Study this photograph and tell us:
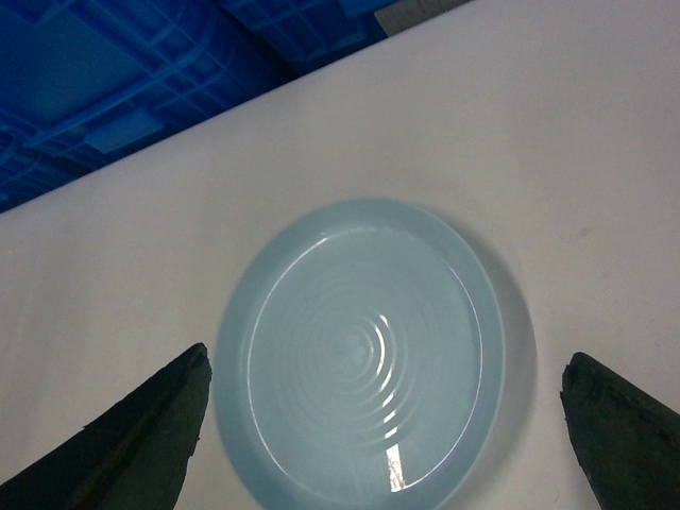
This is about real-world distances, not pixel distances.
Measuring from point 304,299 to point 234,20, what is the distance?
266 mm

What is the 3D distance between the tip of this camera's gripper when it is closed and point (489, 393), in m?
0.128

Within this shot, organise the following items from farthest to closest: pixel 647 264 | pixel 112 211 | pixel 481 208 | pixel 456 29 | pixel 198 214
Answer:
pixel 112 211, pixel 198 214, pixel 456 29, pixel 481 208, pixel 647 264

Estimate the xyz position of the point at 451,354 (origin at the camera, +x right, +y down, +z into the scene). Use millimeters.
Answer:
(55, 47, 222)

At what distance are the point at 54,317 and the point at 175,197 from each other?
0.199m

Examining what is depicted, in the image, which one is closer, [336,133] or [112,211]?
[336,133]

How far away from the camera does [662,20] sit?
8.85 inches

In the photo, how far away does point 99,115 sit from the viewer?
0.426m

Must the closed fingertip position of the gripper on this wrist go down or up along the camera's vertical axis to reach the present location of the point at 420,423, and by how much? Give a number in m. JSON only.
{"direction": "down", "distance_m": 0.060}

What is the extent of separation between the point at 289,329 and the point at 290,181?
0.117 metres

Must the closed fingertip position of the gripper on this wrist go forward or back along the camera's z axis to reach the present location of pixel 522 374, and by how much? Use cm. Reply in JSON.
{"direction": "forward", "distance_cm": 10.2}

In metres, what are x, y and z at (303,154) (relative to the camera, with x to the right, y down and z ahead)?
(-0.034, -0.086, 0.330)

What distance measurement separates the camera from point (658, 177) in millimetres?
203

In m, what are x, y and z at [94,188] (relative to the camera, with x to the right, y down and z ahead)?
(-0.297, -0.089, 0.497)

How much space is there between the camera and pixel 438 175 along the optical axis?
10.30 inches

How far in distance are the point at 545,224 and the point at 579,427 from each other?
0.150 meters

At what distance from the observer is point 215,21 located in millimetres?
356

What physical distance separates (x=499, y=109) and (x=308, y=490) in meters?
0.250

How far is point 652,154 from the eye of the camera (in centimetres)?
20.8

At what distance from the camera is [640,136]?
0.698ft

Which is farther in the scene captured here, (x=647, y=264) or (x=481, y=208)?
(x=481, y=208)

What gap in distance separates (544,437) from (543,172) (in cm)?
13.6

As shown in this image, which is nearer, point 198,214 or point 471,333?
point 471,333

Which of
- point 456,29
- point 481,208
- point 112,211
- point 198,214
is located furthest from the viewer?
point 112,211

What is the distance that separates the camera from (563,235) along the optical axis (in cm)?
21.5

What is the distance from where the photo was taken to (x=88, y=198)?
0.496 metres

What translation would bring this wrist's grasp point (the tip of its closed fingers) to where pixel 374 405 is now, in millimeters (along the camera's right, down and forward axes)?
(6, 56, 135)
